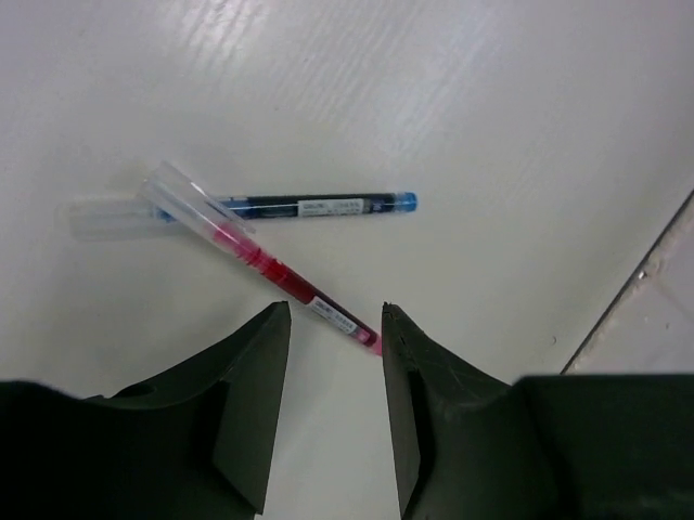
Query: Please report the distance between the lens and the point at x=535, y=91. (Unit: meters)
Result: 0.211
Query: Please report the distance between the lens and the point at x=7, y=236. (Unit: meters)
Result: 0.152
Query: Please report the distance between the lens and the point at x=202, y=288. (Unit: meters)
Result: 0.183
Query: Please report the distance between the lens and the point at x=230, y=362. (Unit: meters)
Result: 0.091
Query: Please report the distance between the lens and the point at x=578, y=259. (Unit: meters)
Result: 0.259
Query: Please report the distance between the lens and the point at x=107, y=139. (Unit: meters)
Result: 0.153
